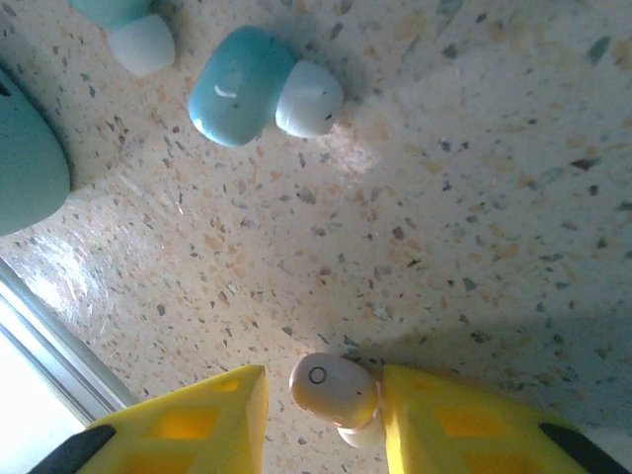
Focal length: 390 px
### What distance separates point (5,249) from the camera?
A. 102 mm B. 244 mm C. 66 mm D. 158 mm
D

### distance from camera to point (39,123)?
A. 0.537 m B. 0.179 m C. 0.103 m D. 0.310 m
C

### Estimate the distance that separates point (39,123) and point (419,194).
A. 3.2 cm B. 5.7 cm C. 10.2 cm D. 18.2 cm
C

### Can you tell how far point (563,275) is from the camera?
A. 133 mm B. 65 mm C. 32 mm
B

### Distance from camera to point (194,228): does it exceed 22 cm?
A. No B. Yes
A

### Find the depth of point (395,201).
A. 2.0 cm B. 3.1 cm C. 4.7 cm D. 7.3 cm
D

